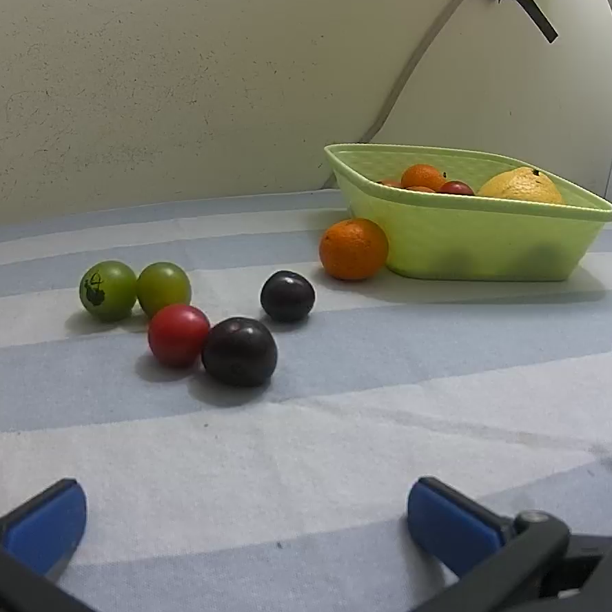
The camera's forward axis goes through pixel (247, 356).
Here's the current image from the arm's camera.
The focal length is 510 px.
- x, y, z in inches of the yellow citrus relative to the camera (x right, y down, z forward)?
= [6.3, -4.2, 10.4]
